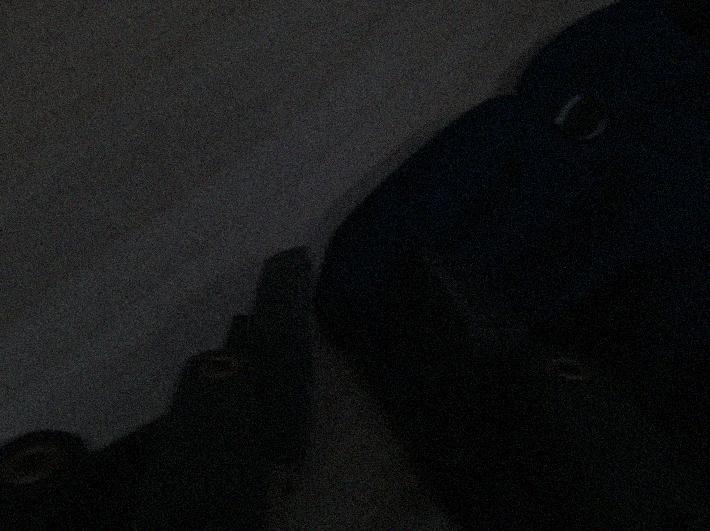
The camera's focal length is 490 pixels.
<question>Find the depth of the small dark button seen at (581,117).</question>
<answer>Somewhere near 11.3 cm.</answer>
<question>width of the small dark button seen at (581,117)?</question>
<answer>roughly 1.1 cm</answer>
